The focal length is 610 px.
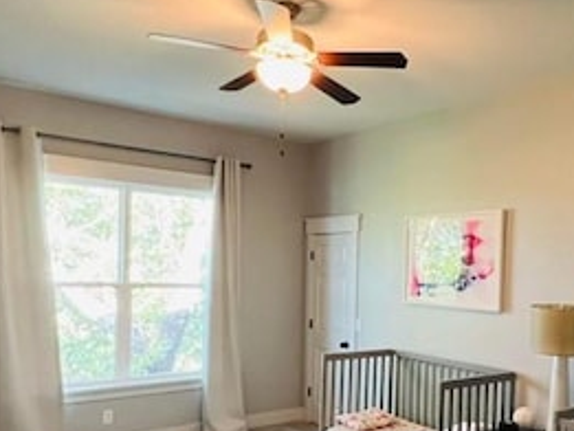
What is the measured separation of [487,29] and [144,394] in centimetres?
373

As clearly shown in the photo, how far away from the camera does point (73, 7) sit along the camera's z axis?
121 inches

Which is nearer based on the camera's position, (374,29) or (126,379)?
(374,29)

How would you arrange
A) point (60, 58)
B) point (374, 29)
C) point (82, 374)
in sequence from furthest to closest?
1. point (82, 374)
2. point (60, 58)
3. point (374, 29)

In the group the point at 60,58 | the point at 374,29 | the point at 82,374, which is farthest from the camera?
the point at 82,374

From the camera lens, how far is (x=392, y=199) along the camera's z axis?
474 centimetres

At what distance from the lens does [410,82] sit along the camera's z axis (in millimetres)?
3777

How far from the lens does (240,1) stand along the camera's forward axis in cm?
280

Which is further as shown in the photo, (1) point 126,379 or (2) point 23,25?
(1) point 126,379

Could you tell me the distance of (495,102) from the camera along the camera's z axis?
3867 millimetres

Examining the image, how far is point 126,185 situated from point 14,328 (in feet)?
4.27

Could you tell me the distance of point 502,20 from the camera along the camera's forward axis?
2.76 meters

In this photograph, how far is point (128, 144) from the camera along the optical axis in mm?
4982

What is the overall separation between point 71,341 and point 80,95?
5.85 feet

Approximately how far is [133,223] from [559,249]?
325 cm

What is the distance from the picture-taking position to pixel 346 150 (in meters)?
5.32

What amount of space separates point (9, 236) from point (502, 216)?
327 centimetres

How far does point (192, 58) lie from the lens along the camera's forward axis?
3657 millimetres

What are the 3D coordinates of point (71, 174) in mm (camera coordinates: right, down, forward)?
(-1486, -255, 4791)

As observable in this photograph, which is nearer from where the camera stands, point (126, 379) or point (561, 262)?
point (561, 262)

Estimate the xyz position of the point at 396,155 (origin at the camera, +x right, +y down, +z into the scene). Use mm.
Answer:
(889, -456, 4727)

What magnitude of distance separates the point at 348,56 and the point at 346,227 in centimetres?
273

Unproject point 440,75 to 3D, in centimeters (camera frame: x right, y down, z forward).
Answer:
(94, -81, 360)
